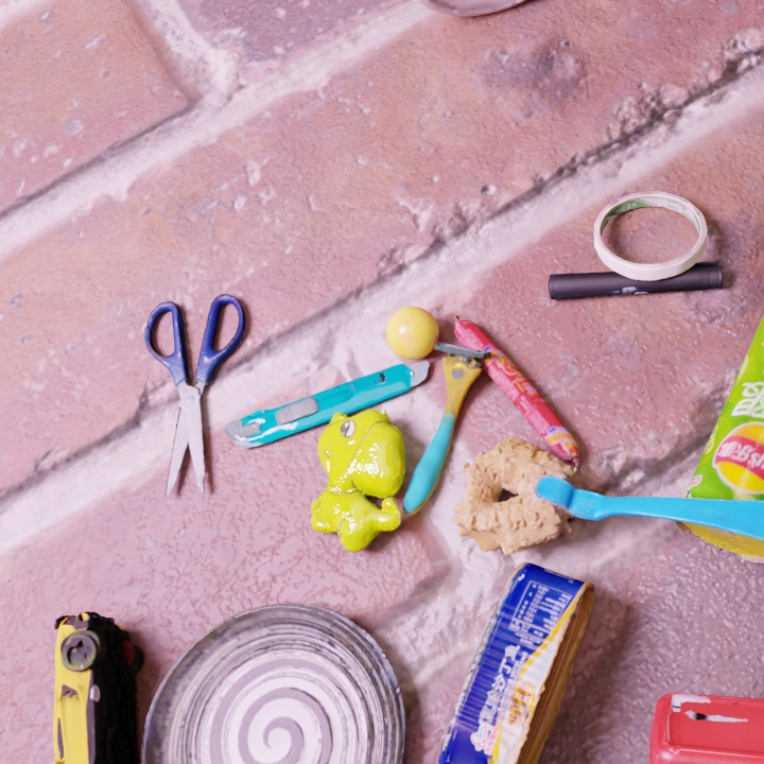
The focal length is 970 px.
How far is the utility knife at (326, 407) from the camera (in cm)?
73.8
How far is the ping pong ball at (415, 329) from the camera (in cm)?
73.7
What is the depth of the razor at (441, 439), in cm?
71.0
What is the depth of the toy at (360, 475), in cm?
70.2
